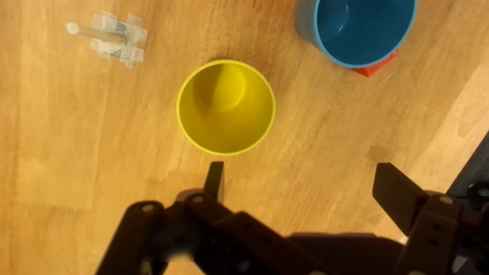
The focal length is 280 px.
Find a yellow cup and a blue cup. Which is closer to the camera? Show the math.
Yellow cup: pixel (226, 98), depth: about 30.1 cm
Blue cup: pixel (355, 29), depth: about 27.0 cm
Depths: 27.0 < 30.1
Answer: blue cup
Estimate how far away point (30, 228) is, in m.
0.336
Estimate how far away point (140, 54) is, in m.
0.273
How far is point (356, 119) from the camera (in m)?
0.332
